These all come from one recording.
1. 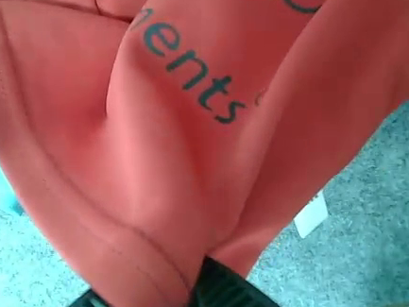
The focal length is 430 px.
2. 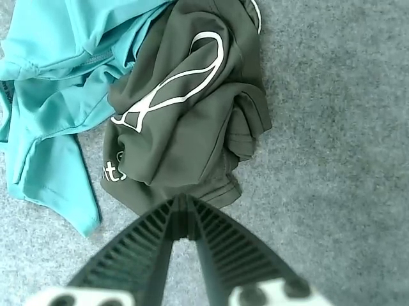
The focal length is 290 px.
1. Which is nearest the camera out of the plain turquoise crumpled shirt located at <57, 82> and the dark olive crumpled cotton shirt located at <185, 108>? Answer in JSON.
{"result": "dark olive crumpled cotton shirt"}
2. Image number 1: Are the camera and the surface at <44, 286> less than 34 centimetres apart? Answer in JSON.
{"result": true}
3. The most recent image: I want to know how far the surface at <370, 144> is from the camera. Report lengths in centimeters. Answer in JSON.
{"result_cm": 23.9}
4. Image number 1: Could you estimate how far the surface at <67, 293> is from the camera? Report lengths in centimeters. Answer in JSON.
{"result_cm": 22.7}
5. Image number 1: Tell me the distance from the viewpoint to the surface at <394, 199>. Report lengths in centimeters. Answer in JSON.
{"result_cm": 20.5}
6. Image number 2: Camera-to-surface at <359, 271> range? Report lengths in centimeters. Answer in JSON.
{"result_cm": 26.3}
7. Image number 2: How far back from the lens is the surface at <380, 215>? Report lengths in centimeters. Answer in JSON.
{"result_cm": 25.2}
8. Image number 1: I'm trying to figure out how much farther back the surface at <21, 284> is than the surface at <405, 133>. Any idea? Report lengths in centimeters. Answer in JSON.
{"result_cm": 3.0}
